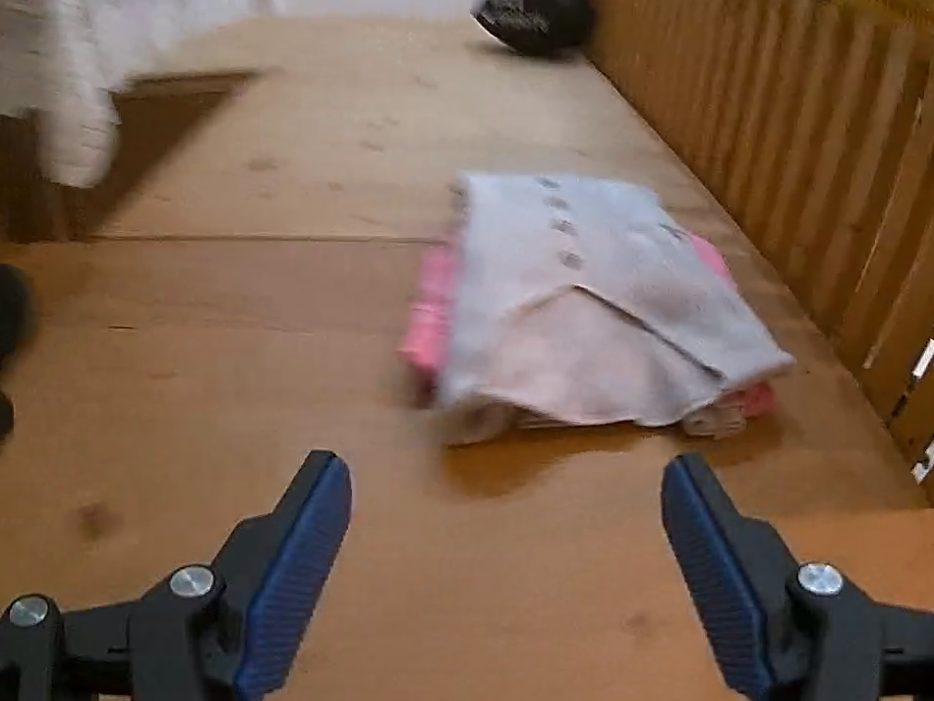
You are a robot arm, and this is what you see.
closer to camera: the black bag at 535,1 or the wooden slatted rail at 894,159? The wooden slatted rail is in front.
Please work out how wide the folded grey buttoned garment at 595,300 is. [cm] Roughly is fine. About 26 centimetres.
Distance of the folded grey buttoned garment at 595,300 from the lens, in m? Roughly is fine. 0.43 metres from the camera.
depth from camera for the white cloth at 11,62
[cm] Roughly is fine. I'd estimate 39 centimetres.
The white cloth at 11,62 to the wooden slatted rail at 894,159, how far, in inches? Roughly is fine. Around 31 inches.
